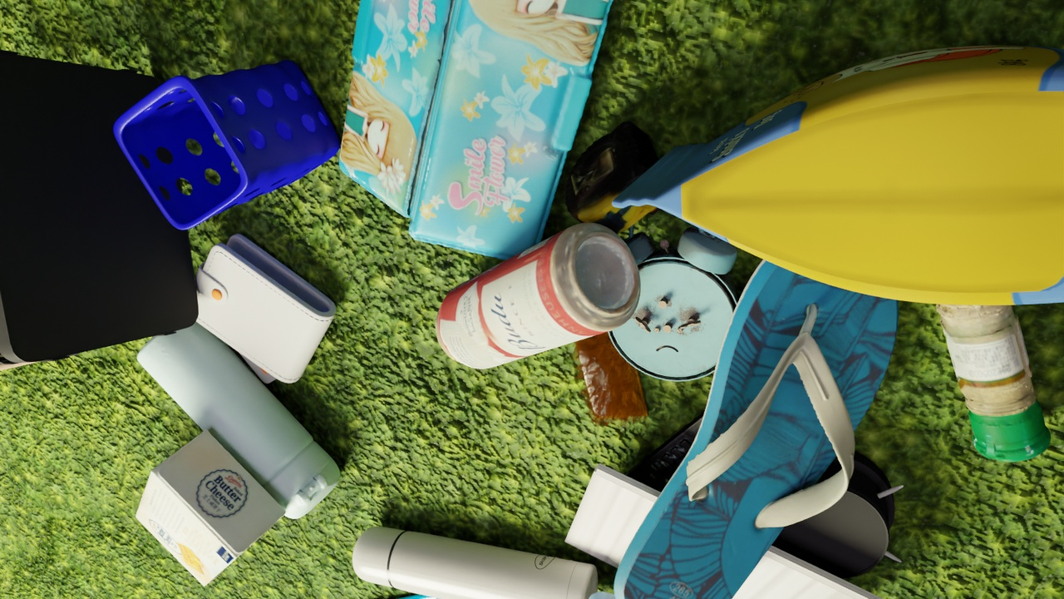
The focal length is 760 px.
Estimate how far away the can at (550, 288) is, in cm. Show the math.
Opposite edges: (444, 352), (633, 256)
Physical span parallel to the image plane: about 14.2 cm
Span in pixels = sqrt((633 - 444)^2 + (352 - 256)^2) = 212 px
Distance from the camera = focal length * physical span / span in pixels = 760 * 14.2 / 212 = 50.9 cm
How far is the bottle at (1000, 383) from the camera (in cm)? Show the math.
Opposite edges: (975, 305), (1017, 461)
Physical span parallel to the image plane: about 9.8 cm
Span in pixels = sqrt((1017 - 975)^2 + (461 - 305)^2) = 162 px
Distance from the camera = focal length * physical span / span in pixels = 760 * 9.8 / 162 = 46.0 cm
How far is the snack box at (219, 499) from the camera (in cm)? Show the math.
Opposite edges: (158, 464), (243, 552)
Physical span parallel to the image plane: about 11.5 cm
Span in pixels = sqrt((243 - 158)^2 + (552 - 464)^2) = 122 px
Distance from the camera = focal length * physical span / span in pixels = 760 * 11.5 / 122 = 71.6 cm
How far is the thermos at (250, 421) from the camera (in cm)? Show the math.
Opposite edges: (162, 336), (320, 502)
Physical span parallel to the image plane: about 20.8 cm
Span in pixels = sqrt((320 - 162)^2 + (502 - 336)^2) = 229 px
Distance from the camera = focal length * physical span / span in pixels = 760 * 20.8 / 229 = 69.0 cm
